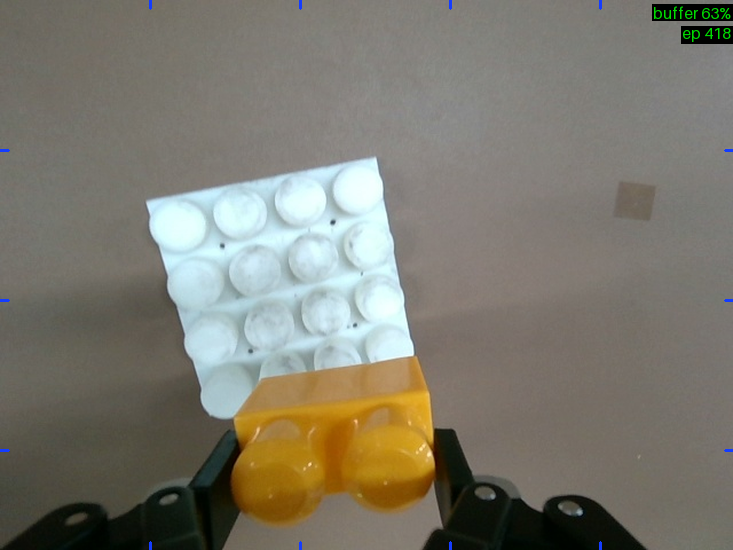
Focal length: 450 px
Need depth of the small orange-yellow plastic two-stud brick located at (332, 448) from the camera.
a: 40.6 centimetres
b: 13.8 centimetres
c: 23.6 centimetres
b: 13.8 centimetres
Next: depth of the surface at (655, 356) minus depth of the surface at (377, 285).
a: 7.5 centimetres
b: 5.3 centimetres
a: 7.5 centimetres
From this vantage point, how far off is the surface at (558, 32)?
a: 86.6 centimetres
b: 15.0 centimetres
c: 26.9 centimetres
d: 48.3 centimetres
c: 26.9 centimetres
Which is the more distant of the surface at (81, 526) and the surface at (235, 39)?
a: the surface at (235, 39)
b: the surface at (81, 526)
a: the surface at (235, 39)
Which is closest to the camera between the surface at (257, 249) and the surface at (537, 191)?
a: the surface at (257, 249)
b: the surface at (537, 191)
a: the surface at (257, 249)
